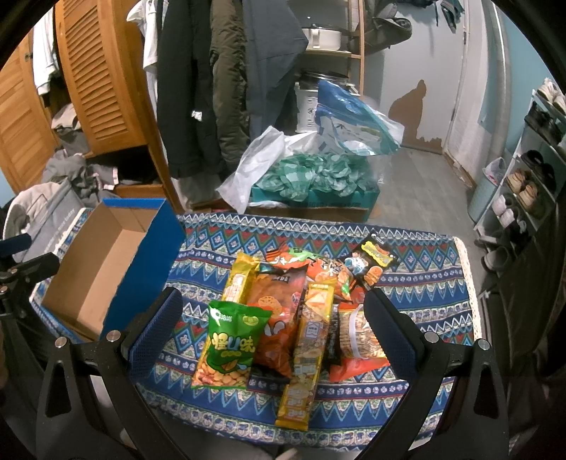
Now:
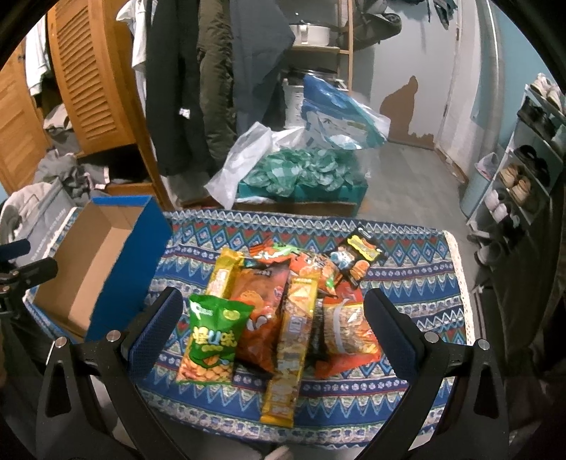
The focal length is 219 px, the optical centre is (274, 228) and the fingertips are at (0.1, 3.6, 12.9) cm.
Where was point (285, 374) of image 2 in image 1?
[302, 378]
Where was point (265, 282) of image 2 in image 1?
[282, 288]
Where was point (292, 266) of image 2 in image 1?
[308, 272]
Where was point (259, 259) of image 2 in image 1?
[276, 265]
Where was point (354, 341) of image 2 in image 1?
[369, 346]
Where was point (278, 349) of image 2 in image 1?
[295, 354]
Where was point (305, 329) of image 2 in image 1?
[322, 334]
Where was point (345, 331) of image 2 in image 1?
[360, 336]
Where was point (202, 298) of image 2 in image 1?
[222, 304]
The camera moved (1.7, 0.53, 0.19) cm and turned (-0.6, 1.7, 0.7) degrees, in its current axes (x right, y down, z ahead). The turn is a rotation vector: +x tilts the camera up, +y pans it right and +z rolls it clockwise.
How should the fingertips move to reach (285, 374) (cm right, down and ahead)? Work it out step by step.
Match in image 1: (302, 378)
Lens distortion: too large to triangulate
Depth: about 23.2 cm
Right of the camera: about 1.5 cm
Down from the camera: about 18.4 cm
Offset = (right, down, depth) - fingertips = (1.5, 18.4, 23.2) - (0.1, 3.6, 12.9) = (1.4, 14.8, 10.3) cm
Would the fingertips close on that exact spot? no
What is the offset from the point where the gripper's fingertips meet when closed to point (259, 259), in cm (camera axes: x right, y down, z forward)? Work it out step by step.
Match in image 1: (276, 265)
Lens distortion: small
Without the rotation = (276, 265) rotated by (0.6, -1.7, -0.7) degrees = (270, 263)
Parallax in x = 270 - 259 = 11 px
Pixels from centre = 270 - 274 = -4 px
Depth = (focal length * move right - pixels from centre * move ahead) / parallax = (219 * 1.7 - (-4) * 0.19) / 11 = (372.3 - (-0.76)) / 11 = 373.06 / 11 = 33.9 cm
Right of the camera = (x - centre x) * depth / focal length = (259 - 274) * 33.9 / 219 = -2.3 cm
Down from the camera = (y - centre y) * depth / focal length = (259 - 228) * 33.9 / 219 = 4.8 cm
Offset = (right, down, depth) - fingertips = (-2.3, 4.8, 33.9) - (0.1, 3.6, 12.9) = (-2.4, 1.2, 21.0) cm
Would the fingertips close on that exact spot? no
